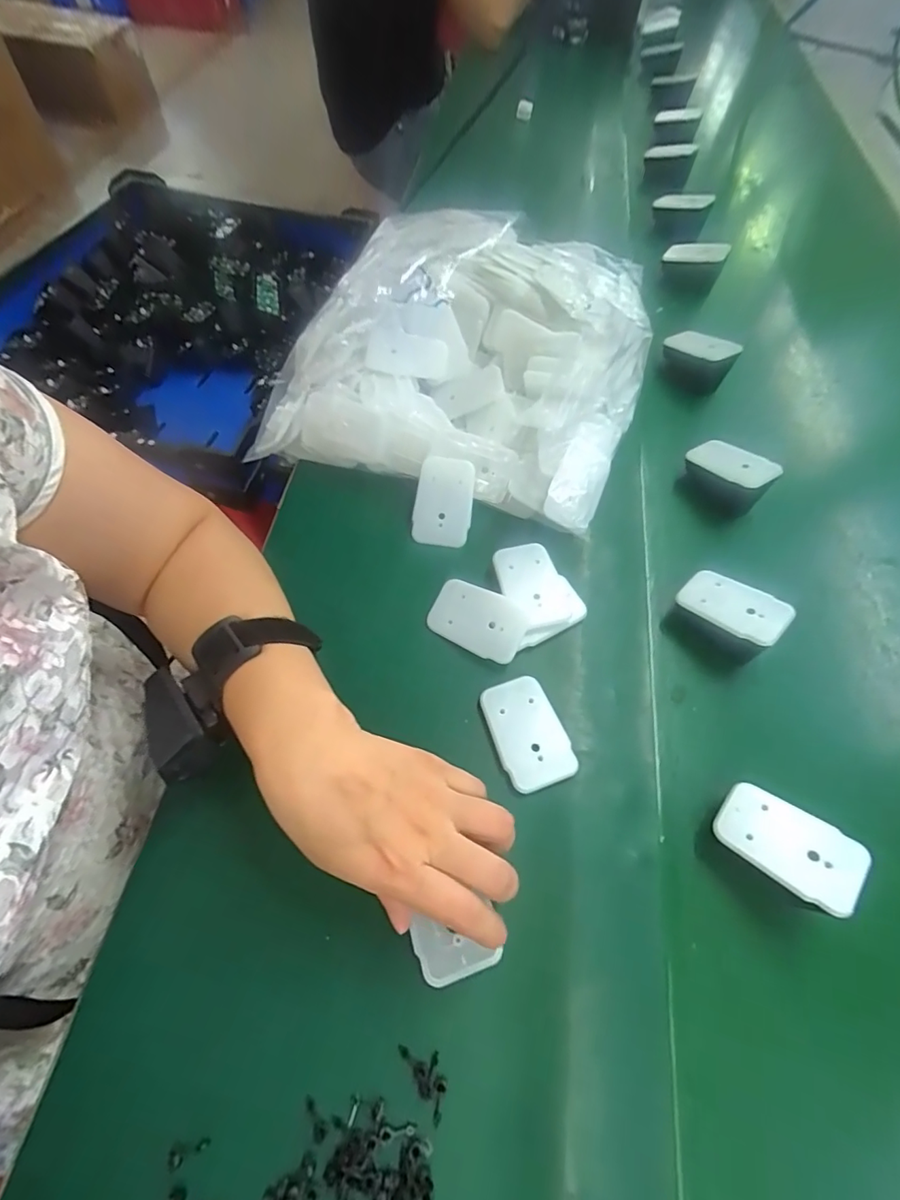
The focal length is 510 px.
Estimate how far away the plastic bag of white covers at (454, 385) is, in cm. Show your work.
Edge pixels: (296, 340), (632, 417)
Real size: about 30.9 cm
Size in the image = sqrt((632 - 296)^2 + (417 - 340)^2) = 345 px
Depth = focal length * real size / size in the image = 510 * 30.9 / 345 = 45.7 cm
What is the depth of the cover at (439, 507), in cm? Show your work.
Edge pixels: (449, 457), (438, 546)
Real size: about 7.1 cm
Size in the image = sqrt((449 - 438)^2 + (546 - 457)^2) = 90 px
Depth = focal length * real size / size in the image = 510 * 7.1 / 90 = 40.2 cm
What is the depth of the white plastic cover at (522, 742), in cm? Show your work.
Edge pixels: (507, 682), (549, 787)
Real size: about 7.3 cm
Size in the image = sqrt((549 - 507)^2 + (787 - 682)^2) = 113 px
Depth = focal length * real size / size in the image = 510 * 7.3 / 113 = 32.9 cm
